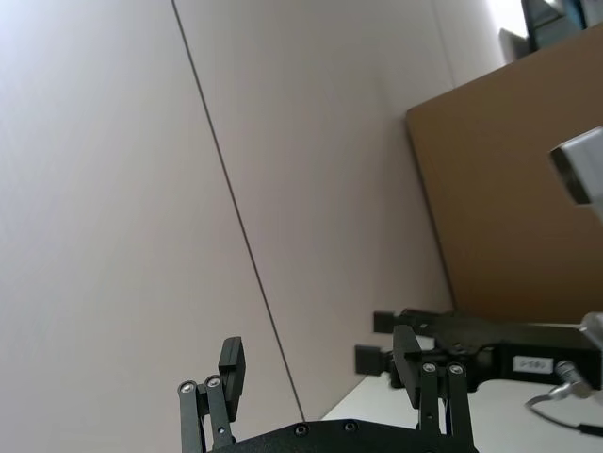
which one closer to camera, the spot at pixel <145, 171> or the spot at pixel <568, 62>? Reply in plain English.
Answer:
The spot at pixel <145, 171> is closest.
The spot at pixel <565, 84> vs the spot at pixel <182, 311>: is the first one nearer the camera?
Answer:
No.
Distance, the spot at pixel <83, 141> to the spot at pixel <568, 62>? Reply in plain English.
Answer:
I get 33.0 in.
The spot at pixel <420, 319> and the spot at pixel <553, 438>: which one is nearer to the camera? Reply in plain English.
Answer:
The nearer one is the spot at pixel <420, 319>.
